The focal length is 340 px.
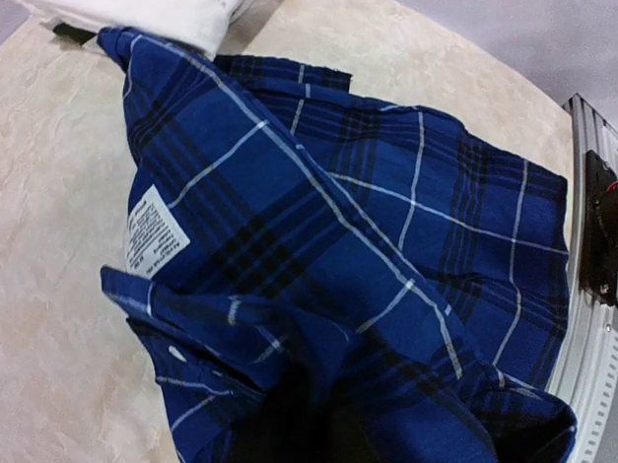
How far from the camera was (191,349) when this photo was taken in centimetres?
12.8

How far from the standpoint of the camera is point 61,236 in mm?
207

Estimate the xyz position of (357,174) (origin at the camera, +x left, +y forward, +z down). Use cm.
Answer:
(-3.5, 23.7, -4.1)

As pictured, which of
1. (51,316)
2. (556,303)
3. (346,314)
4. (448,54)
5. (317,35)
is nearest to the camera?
(346,314)

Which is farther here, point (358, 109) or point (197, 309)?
point (358, 109)

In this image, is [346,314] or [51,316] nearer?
[346,314]

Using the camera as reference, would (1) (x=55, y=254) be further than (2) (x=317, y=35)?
No

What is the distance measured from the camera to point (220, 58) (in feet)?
0.89

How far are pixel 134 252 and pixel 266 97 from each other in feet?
0.55

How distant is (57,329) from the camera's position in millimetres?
188

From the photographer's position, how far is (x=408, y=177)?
246 millimetres

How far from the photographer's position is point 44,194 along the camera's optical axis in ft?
0.70

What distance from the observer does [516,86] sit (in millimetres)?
341

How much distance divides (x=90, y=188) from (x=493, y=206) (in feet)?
1.08

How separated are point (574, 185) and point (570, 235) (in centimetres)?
7.2

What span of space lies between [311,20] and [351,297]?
0.30m

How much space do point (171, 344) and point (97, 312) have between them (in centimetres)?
10.6

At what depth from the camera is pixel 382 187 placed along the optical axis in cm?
23.9

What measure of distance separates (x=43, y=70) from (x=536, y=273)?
0.51 metres

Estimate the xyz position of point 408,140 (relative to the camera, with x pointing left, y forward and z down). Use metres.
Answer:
(-0.080, 0.255, -0.073)

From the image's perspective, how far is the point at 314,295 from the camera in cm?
16.2

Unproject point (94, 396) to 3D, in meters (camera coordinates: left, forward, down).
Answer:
(0.148, 0.180, 0.115)

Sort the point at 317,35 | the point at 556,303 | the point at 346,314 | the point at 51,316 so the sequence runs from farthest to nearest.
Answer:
the point at 317,35 > the point at 556,303 > the point at 51,316 > the point at 346,314
